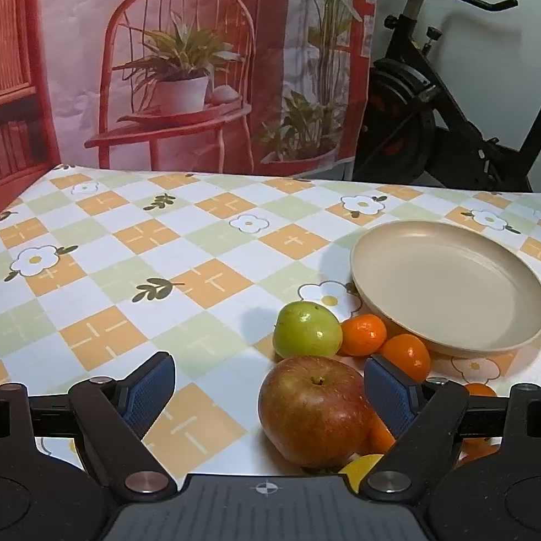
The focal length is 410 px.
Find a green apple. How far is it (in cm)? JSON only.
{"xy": [308, 329], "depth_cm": 27.1}
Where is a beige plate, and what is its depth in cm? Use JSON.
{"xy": [445, 282], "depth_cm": 37.5}
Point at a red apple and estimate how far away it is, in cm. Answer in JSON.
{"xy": [314, 409], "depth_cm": 20.0}
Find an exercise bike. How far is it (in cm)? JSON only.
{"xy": [402, 143], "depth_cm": 138.6}
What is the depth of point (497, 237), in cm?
46.2
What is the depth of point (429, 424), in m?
0.075
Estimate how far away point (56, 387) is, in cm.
25.9
